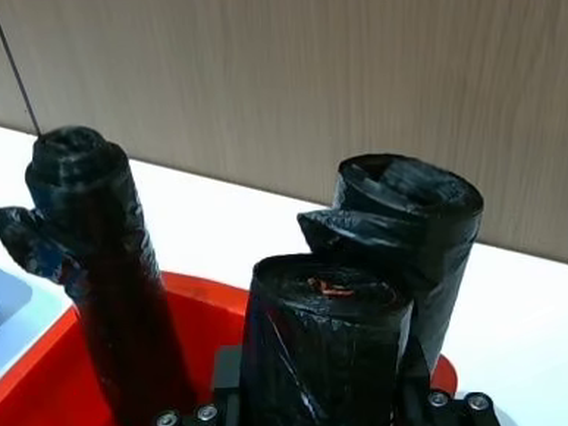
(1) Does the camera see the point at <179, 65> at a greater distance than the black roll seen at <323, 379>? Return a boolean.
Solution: True
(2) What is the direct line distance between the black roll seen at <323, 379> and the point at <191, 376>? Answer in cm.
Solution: ~18.3 centimeters.
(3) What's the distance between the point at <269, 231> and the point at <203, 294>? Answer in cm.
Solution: ~15.4 centimeters.
